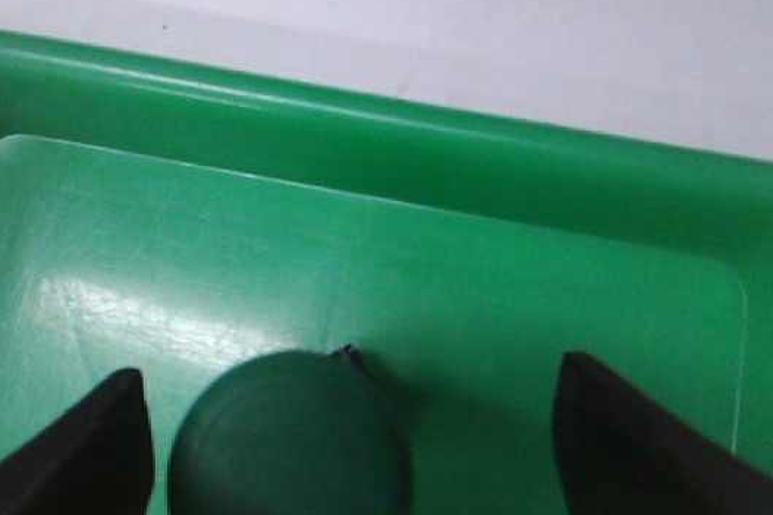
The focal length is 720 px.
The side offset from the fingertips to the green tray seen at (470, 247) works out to 1.2 inches right.
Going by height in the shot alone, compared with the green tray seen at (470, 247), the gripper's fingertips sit lower.
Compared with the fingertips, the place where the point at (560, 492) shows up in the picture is lower.
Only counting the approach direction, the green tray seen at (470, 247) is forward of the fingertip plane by 2.8 inches.
